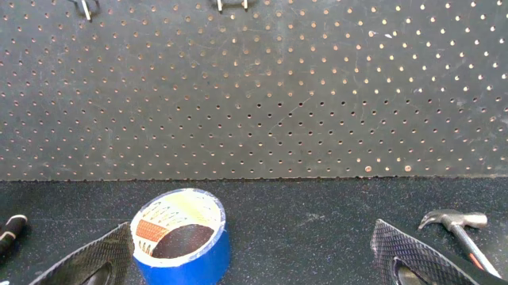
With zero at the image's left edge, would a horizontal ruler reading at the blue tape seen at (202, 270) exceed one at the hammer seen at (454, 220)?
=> no
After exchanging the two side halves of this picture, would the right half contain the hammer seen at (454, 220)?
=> no
